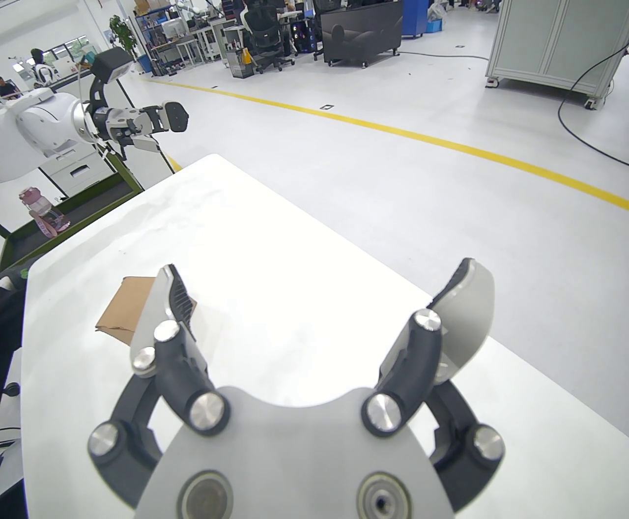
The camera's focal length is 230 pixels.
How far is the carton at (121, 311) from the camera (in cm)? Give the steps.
Actual size ≈ 8.6 cm
Edges: (112, 336), (135, 276)
Size in pixels = √((135 − 112)² + (336 − 276)²) = 64 px
Distance from the camera = focal length × actual size ÷ size in pixels = 230 × 8.6 ÷ 64 = 30.9 cm
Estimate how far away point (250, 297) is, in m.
0.377
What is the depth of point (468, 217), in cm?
119.8
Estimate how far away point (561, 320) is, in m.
0.811
